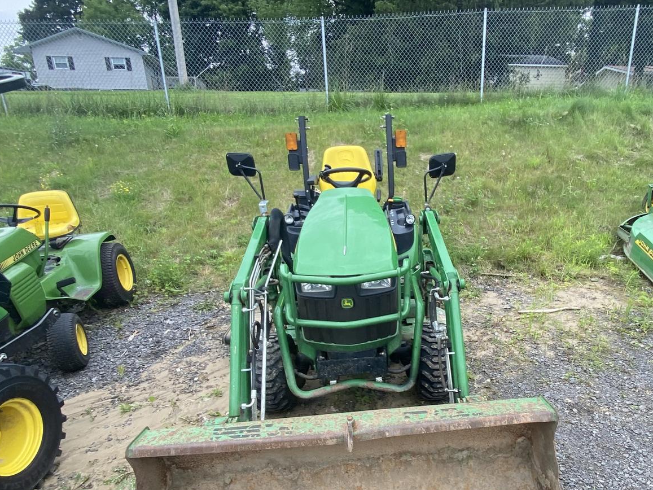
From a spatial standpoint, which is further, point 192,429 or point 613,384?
point 613,384

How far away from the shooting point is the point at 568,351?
3643 mm

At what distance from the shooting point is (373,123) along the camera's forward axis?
927cm

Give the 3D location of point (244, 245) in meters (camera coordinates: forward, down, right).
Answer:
(6.25, 0.03, -0.89)

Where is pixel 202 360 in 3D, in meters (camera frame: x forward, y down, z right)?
(4.03, 0.86, -0.89)

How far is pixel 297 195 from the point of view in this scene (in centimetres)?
381

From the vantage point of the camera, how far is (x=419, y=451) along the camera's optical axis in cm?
213

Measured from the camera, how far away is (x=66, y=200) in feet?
16.9

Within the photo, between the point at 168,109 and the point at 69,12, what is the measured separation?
53570mm

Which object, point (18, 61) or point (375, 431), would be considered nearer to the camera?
point (375, 431)

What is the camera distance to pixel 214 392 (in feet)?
11.6

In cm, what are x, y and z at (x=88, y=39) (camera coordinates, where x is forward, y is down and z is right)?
(2269, -755, -874)

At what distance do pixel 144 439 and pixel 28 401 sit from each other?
1090mm

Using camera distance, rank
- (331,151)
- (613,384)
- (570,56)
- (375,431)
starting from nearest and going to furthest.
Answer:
(375,431) → (613,384) → (331,151) → (570,56)

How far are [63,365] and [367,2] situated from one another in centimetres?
1941

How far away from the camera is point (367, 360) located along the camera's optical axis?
260 centimetres

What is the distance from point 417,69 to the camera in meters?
10.9

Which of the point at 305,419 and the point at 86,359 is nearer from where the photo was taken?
the point at 305,419

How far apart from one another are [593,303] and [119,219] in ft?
18.0

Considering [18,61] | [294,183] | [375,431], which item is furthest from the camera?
[18,61]

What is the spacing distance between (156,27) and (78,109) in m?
2.08

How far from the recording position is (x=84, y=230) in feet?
21.8

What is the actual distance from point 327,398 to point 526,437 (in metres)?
1.42
